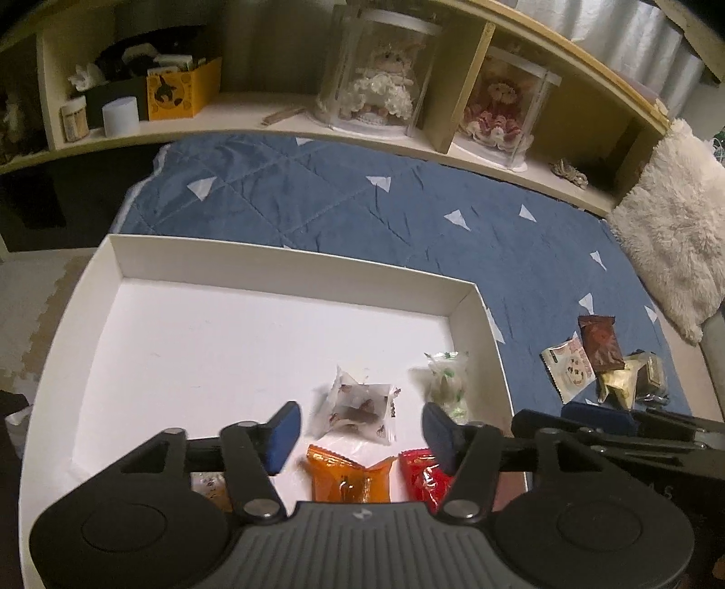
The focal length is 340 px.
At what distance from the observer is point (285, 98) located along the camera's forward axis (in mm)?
541

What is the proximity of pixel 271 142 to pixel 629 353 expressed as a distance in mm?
598

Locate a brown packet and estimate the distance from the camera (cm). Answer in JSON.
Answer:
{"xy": [601, 347], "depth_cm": 34.4}

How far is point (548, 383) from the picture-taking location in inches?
12.56

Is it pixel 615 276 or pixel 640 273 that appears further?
pixel 640 273

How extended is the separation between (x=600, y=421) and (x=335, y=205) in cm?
32.6

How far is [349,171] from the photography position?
39.9cm

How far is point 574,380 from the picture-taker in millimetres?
322

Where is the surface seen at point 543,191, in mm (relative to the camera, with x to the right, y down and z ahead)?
(357, -273, 549)

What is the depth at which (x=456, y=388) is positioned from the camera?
0.261 metres

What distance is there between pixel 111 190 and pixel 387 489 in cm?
67.2

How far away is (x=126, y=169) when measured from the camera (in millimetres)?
446

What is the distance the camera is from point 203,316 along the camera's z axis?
0.248 m

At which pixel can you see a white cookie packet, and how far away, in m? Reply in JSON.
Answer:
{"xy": [569, 367], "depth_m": 0.325}

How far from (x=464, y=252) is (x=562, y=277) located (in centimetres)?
17.1

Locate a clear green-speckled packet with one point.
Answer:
[447, 378]

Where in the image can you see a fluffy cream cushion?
(671, 236)

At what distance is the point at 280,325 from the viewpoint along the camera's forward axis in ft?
0.867

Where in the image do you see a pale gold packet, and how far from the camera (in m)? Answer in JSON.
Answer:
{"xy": [623, 383], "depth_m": 0.315}

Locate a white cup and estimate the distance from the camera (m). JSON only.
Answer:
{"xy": [120, 116], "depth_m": 0.362}

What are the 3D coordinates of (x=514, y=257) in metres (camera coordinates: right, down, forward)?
(0.200, -0.097, 0.403)

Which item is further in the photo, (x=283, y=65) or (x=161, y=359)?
(x=283, y=65)

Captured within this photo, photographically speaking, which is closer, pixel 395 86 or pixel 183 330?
pixel 183 330
